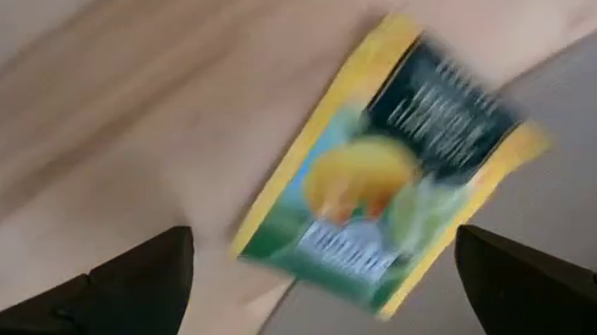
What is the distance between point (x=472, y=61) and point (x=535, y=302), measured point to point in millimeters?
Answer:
about 60 mm
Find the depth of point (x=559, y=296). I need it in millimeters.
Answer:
about 71 mm
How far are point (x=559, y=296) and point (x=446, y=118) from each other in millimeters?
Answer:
about 48 mm
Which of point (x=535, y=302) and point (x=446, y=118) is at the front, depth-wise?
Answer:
point (x=535, y=302)
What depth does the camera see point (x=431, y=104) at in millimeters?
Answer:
about 99 mm
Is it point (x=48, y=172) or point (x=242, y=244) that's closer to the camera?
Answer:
point (x=48, y=172)
